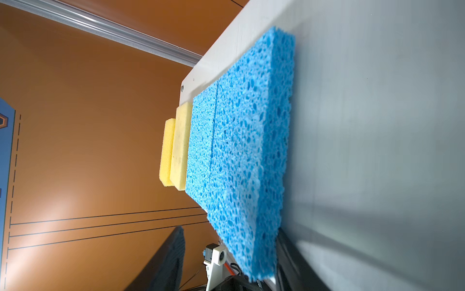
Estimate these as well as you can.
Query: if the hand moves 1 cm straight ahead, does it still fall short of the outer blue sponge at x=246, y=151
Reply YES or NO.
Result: YES
